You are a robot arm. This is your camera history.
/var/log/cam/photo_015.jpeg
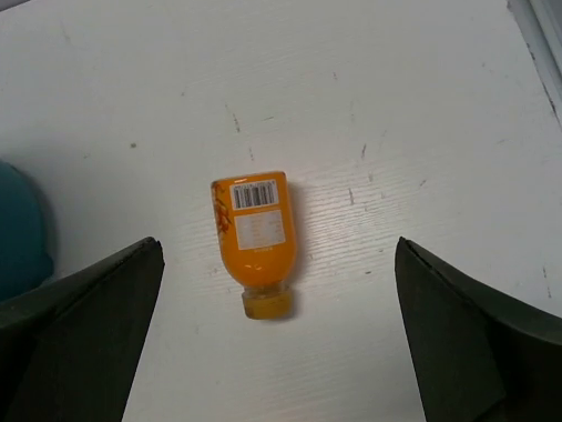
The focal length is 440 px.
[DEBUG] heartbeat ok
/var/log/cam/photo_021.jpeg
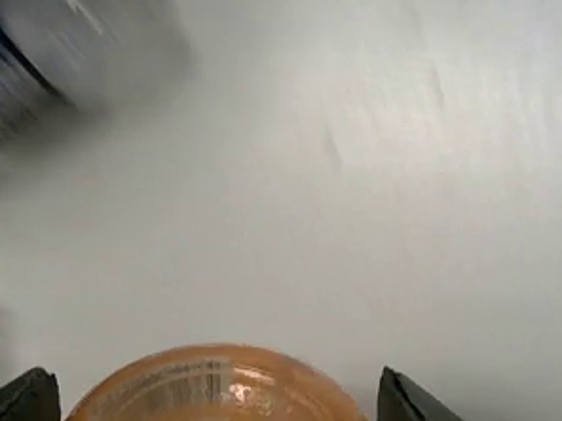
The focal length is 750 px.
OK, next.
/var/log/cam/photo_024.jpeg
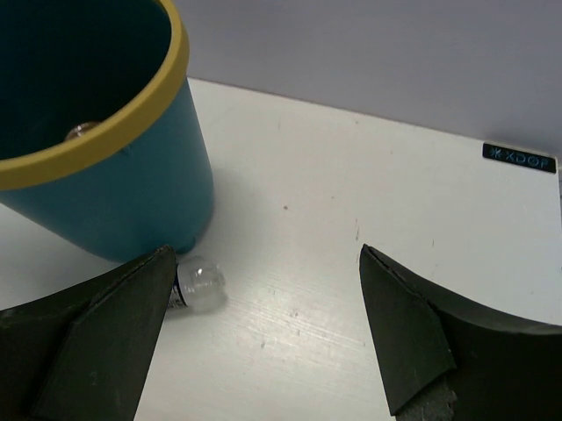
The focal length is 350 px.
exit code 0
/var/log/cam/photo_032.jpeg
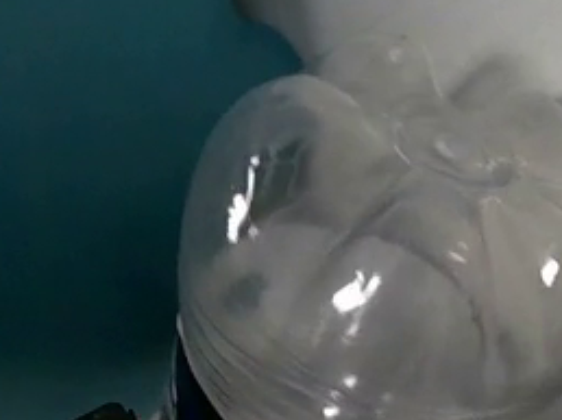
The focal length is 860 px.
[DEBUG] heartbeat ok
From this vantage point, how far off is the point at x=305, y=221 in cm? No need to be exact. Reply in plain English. The point at x=305, y=221 is at a depth of 11 cm.
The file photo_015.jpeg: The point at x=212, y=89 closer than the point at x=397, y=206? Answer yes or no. no
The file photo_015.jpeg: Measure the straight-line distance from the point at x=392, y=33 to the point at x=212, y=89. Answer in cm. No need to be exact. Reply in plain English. From the point at x=392, y=33 to the point at x=212, y=89 it is 19 cm.
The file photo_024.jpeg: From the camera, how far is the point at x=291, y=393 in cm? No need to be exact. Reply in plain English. From where the picture was taken, the point at x=291, y=393 is about 40 cm away.
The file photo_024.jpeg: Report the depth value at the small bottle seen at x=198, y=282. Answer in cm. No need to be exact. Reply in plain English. From the lens, the small bottle seen at x=198, y=282 is about 41 cm away.
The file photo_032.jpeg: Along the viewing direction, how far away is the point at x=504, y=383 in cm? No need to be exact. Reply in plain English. In camera coordinates, the point at x=504, y=383 has a depth of 11 cm.
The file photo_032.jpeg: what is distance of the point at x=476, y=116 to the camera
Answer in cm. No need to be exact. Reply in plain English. The photo places the point at x=476, y=116 at a depth of 15 cm.
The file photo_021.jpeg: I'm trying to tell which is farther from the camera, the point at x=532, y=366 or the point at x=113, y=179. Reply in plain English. Of the point at x=532, y=366 and the point at x=113, y=179, the one sitting further away is the point at x=113, y=179.
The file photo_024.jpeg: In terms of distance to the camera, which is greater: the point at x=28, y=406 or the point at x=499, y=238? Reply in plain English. Looking at the point at x=28, y=406 and the point at x=499, y=238, the one further back is the point at x=499, y=238.
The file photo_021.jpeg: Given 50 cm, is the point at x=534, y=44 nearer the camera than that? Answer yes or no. yes
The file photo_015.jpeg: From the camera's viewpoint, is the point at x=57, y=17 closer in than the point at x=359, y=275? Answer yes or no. no
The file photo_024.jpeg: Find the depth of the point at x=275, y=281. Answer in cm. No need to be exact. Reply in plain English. The photo places the point at x=275, y=281 at a depth of 46 cm.
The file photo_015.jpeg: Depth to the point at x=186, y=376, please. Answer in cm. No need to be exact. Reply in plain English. The point at x=186, y=376 has a depth from the camera of 40 cm.
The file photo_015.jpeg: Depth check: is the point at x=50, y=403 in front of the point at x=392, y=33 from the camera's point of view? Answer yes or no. yes
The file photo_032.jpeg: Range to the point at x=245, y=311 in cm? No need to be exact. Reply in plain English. The depth at the point at x=245, y=311 is 12 cm.
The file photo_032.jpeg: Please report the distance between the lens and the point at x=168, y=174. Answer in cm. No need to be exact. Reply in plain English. Measured from the camera, the point at x=168, y=174 is 16 cm away.
